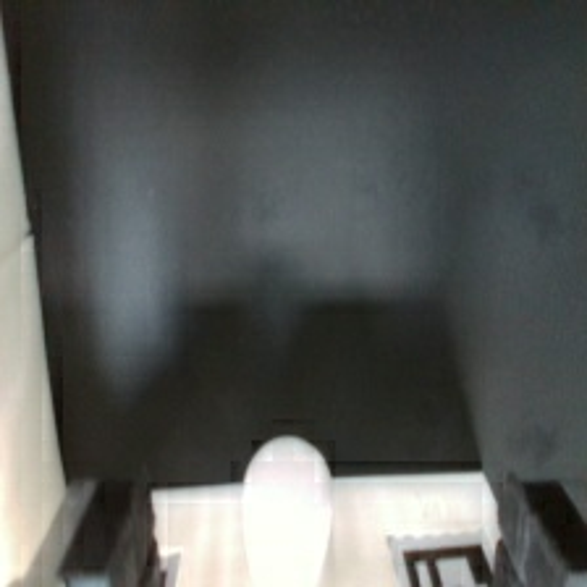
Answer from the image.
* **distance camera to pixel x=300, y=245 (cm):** 9.8
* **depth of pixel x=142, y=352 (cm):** 10.1
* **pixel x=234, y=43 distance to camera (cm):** 8.6
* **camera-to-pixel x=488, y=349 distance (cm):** 10.8
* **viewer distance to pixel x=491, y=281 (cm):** 10.3
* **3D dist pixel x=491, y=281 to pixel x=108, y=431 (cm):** 9.9
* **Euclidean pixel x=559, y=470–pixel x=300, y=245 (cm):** 8.6
